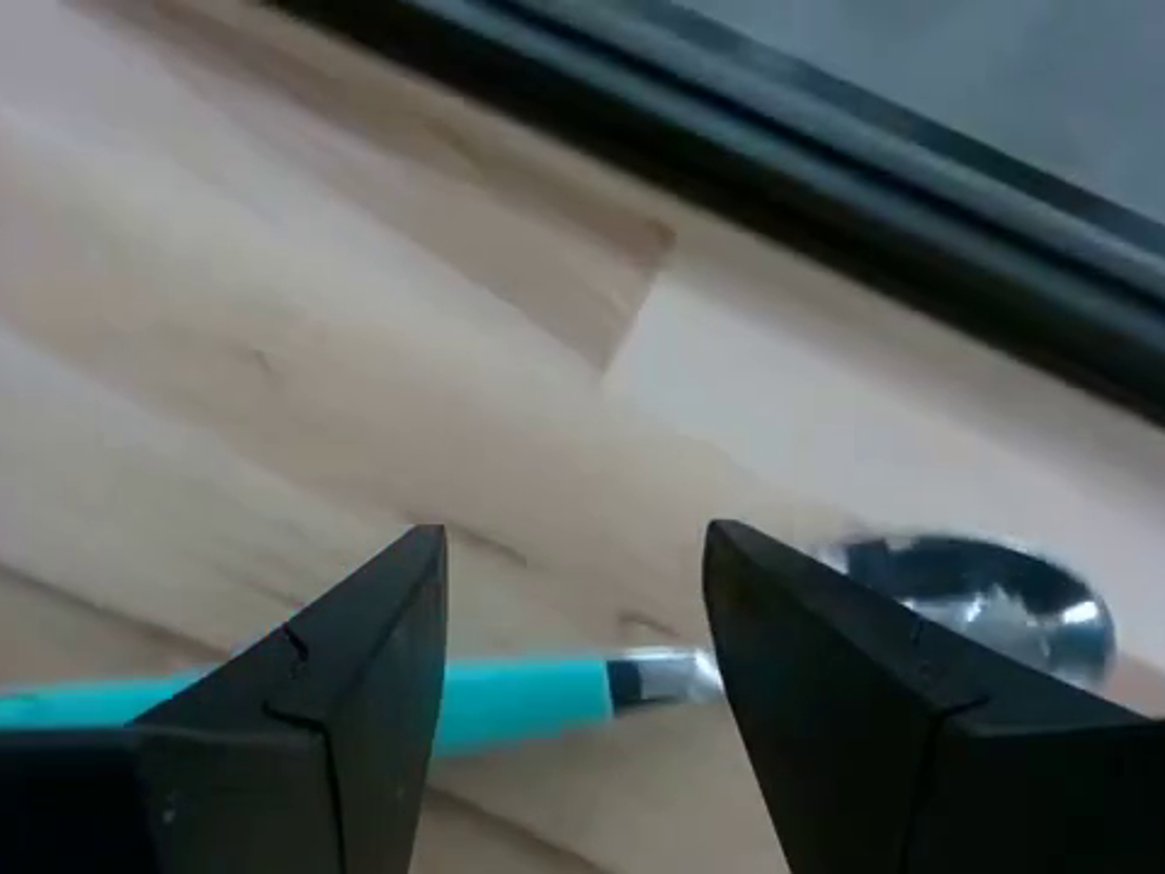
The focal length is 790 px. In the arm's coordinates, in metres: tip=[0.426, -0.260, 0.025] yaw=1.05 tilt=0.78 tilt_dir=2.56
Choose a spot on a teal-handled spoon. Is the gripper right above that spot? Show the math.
Teal-handled spoon: pixel (523, 695)
Spot straight below the gripper: (567, 613)
Offset right in the picture ~ -0.009 m
Offset up in the picture ~ -0.015 m
Picture right, in the arm's axes = (cos(yaw), sin(yaw)) = (cos(1.05), sin(1.05)) = (0.498, 0.867)
Picture up, in the arm's axes = (-sin(yaw), cos(yaw)) = (-0.867, 0.498)
Move = offset right * picture right + offset up * picture up = -0.009 * (0.498, 0.867) + (-0.015) * (-0.867, 0.498) = (0.009, -0.015) m
New position = tip + move = (0.426, -0.260) + (0.009, -0.015) = (0.435, -0.275) m
Distance to move = sqrt(0.009**2 + (-0.015)**2) = 0.017 m
Lined up (within 0.02 m)? 0.017 < 0.02, so yes
